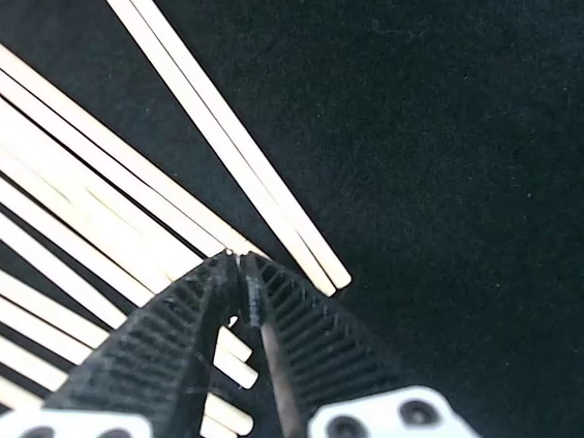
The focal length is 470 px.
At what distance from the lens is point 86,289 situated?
0.144 metres

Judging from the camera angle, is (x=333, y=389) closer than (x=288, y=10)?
Yes

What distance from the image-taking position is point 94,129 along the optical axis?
5.63 inches

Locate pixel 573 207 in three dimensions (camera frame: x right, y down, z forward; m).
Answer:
(0.093, -0.004, 0.160)

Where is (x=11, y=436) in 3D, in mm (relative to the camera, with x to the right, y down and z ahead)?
(-42, 33, 70)

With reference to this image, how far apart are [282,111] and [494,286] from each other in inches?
3.54

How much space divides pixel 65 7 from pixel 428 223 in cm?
13.5

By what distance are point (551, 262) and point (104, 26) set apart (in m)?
0.164

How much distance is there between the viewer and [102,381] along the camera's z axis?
0.280ft

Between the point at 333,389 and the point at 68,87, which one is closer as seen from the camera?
the point at 333,389

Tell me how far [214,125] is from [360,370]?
0.091m

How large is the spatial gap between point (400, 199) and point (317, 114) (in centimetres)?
3.9

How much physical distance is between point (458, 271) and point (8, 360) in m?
0.143

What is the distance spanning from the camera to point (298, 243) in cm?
15.0

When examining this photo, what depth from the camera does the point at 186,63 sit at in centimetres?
14.7

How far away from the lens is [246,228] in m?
0.149

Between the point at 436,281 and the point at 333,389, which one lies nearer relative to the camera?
the point at 333,389

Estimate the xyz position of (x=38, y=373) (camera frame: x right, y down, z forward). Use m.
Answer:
(-0.077, 0.047, 0.143)

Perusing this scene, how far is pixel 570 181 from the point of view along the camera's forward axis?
16.0 centimetres

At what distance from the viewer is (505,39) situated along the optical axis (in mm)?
158

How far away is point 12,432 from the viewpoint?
7.1cm
